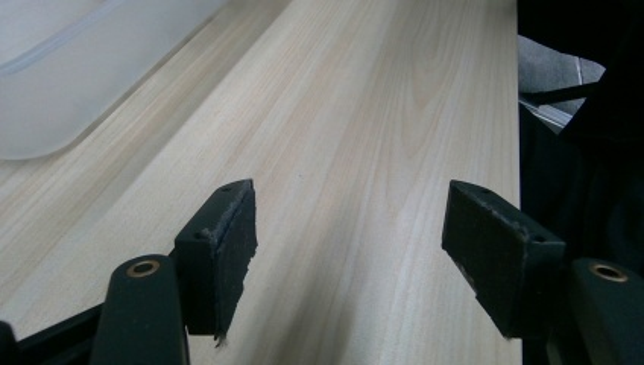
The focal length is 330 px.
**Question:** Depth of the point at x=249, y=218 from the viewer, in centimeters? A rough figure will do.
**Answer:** 9

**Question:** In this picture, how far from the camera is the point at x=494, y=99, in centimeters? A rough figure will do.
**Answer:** 23

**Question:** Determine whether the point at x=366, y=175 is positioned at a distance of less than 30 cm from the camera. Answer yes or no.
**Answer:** yes

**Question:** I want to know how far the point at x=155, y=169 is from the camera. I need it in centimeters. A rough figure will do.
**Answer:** 15

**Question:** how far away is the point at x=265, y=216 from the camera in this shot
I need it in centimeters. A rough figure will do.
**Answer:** 15

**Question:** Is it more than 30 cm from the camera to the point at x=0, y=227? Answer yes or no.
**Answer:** no

